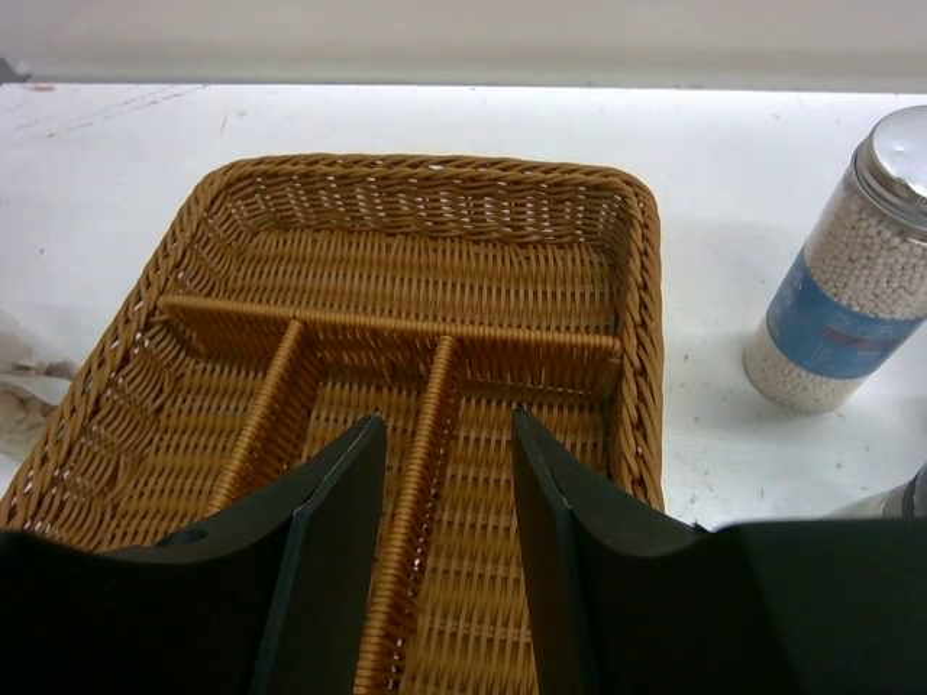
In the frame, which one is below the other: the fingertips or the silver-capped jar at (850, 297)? the fingertips
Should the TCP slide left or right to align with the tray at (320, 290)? left
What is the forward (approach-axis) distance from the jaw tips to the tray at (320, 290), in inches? 8 in
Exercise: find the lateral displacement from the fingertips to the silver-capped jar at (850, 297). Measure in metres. 0.17 m to the right
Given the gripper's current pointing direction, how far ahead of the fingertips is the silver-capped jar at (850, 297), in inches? 3 in
